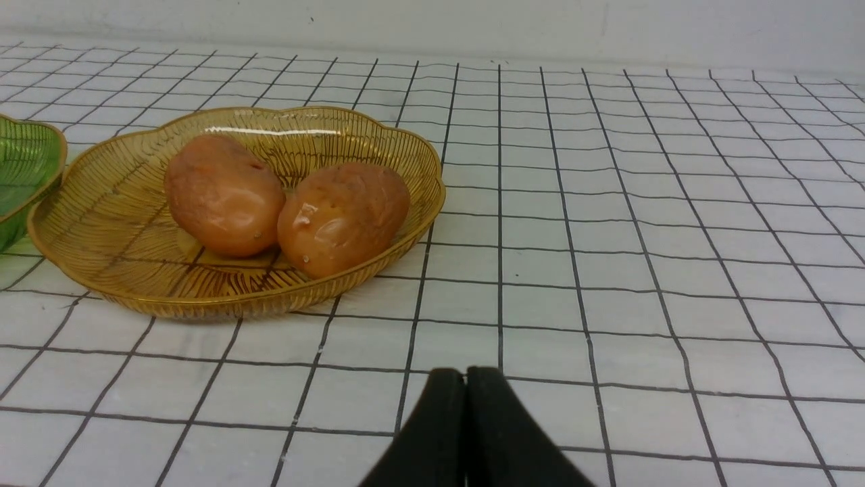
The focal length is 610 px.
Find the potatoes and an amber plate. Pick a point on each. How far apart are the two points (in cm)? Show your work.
Potatoes: at (224, 194), depth ≈ 36.0 cm
Amber plate: at (101, 202), depth ≈ 41.8 cm
Difference in the image plane ≈ 10.3 cm
Depth difference = 41.8 − 36.0 = 5.8 cm
Distance = √(difference in the image plane² + depth difference²) = √(10.3² + 5.8²) = 11.8 cm
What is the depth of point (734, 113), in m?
0.617
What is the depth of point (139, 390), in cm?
30.2
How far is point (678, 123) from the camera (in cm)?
59.4
